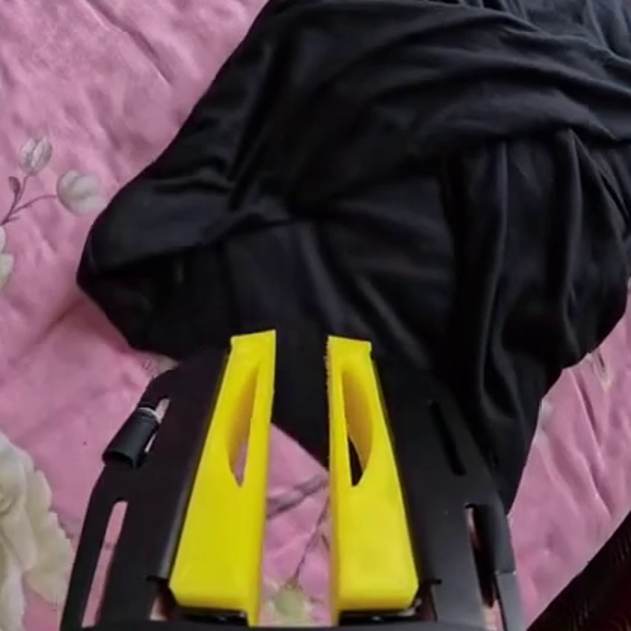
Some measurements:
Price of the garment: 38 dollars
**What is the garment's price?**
38 dollars

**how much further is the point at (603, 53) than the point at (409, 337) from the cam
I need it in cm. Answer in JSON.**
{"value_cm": 8.0}

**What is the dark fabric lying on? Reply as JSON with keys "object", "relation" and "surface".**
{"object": "black fabric", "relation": "on", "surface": "pink floral cloth"}

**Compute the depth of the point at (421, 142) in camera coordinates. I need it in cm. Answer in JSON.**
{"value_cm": 27.4}

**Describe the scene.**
A gripper with two yellow fingers reaches toward a rumpled piece of black fabric. The fabric lies on a pink cloth with a pale floral pattern, which looks like bedding.

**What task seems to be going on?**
The gripper seems to be handling a piece of black fabric, perhaps to pick it up or fold it.

